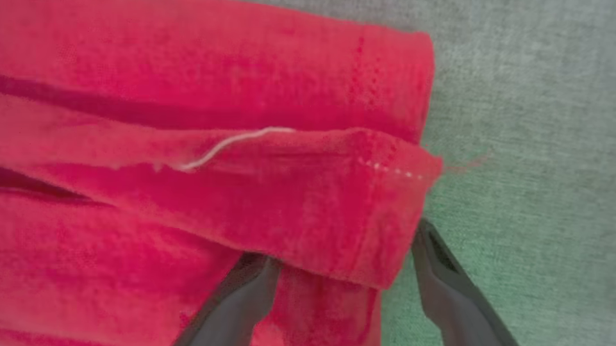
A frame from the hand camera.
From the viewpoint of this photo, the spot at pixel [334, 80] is 0.083 m away.
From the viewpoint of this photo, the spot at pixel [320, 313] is 0.095 m away.
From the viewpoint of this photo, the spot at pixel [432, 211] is 0.096 m away.
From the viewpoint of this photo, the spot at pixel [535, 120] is 0.086 m away.
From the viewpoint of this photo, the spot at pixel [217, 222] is 0.087 m away.
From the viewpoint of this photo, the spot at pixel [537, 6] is 0.083 m away.
